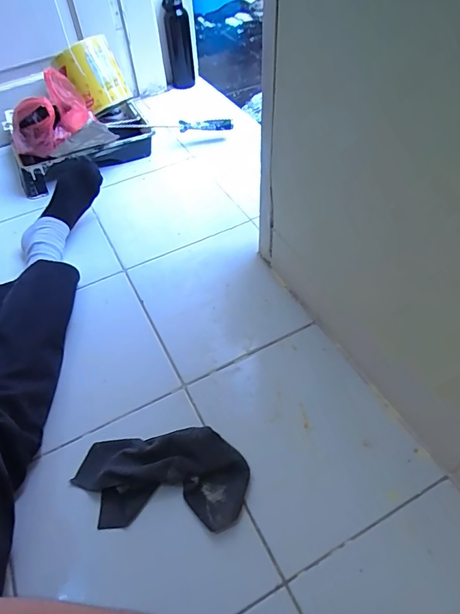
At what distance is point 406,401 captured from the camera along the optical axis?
65.0 cm

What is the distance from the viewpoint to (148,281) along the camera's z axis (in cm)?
82.7

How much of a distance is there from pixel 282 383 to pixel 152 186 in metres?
0.675

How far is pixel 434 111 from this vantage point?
0.653 m

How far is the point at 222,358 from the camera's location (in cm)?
71.7

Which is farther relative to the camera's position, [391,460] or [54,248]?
[54,248]

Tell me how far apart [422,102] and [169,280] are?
52.4 cm

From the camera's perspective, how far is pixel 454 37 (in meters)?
0.574

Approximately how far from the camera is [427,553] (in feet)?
1.794

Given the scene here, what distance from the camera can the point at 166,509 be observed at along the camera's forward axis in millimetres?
573

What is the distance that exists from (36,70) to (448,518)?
136.6cm

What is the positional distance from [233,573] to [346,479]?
205mm

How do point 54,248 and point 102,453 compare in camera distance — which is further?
point 54,248

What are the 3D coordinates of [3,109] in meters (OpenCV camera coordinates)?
(-0.595, -0.518, 1.071)

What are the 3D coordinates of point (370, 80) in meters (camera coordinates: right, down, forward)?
(0.209, -0.337, 0.619)

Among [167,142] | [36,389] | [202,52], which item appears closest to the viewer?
[36,389]

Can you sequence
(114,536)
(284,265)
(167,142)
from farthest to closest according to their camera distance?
(167,142) → (284,265) → (114,536)

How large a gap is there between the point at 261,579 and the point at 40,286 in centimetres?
57.5

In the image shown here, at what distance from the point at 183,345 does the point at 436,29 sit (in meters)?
0.600

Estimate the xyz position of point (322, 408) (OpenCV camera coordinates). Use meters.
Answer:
(0.139, 0.153, 0.646)

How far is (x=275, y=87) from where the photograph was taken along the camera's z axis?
1.909 ft

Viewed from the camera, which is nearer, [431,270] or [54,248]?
[431,270]

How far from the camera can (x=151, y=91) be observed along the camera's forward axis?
1.320 m
